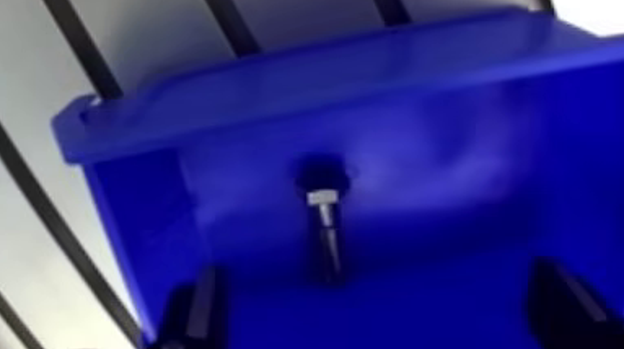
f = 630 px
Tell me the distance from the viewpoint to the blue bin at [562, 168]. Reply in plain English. The blue bin at [562, 168] is at a depth of 20.7cm.
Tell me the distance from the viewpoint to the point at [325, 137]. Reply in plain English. The point at [325, 137] is at a depth of 21.9cm.
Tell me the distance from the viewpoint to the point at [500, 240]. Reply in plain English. The point at [500, 240] is at a depth of 23.2cm.
